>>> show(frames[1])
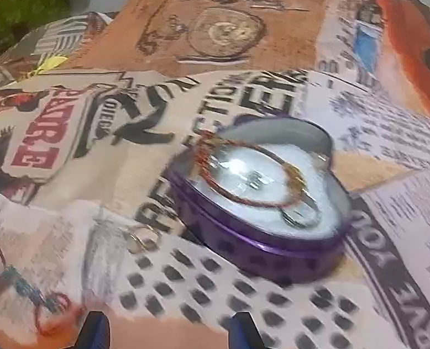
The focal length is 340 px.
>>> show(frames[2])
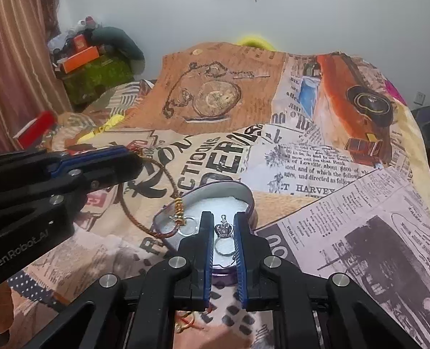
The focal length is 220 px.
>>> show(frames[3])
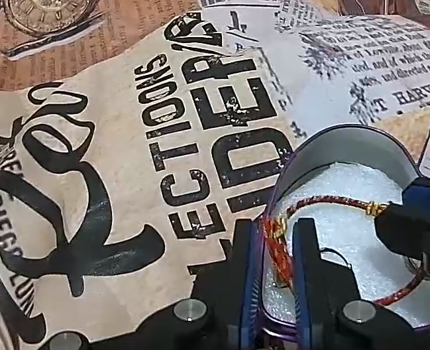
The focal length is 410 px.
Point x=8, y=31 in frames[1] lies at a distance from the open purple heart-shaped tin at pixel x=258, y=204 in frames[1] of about 159.1 centimeters.
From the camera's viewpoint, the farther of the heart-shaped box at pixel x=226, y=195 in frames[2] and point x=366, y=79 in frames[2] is point x=366, y=79 in frames[2].
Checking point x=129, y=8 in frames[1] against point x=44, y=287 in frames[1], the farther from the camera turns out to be point x=129, y=8 in frames[1].
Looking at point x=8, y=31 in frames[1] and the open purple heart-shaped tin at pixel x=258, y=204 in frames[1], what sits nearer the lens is the open purple heart-shaped tin at pixel x=258, y=204 in frames[1].
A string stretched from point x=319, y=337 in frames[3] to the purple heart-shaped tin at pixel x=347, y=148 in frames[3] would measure 11.7 centimeters.
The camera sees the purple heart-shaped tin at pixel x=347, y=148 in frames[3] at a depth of 17.6 centimeters.
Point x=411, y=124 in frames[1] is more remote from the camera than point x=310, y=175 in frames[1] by 6.5 centimeters.
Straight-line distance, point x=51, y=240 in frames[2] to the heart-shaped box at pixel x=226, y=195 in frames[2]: 18.6 centimeters.
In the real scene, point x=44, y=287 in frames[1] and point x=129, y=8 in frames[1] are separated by 63.3 centimeters, point to point.
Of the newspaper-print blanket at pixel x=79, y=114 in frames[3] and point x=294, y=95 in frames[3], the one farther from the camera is the newspaper-print blanket at pixel x=79, y=114 in frames[3].
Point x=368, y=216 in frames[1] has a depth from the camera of 19.7 centimeters.
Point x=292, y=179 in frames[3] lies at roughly 16.8 centimeters from the camera.
